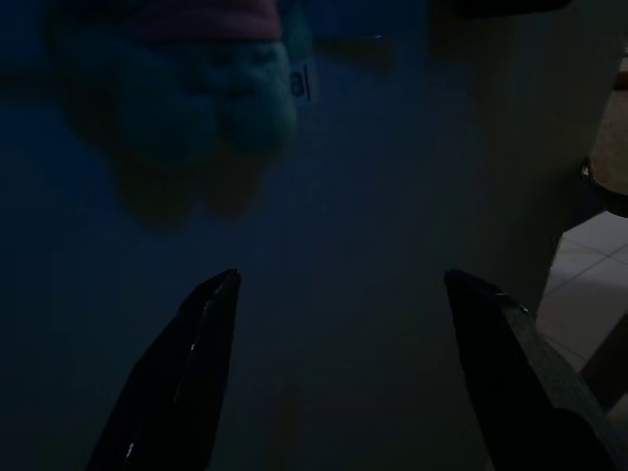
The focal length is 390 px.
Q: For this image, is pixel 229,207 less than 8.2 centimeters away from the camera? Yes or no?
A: No.
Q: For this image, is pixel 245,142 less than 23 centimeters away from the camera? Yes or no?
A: Yes.
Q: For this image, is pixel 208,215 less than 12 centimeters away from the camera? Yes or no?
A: No.
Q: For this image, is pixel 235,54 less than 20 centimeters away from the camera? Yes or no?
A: Yes.
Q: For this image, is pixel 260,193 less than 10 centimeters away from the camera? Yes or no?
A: No.
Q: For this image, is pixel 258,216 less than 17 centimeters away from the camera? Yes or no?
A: No.
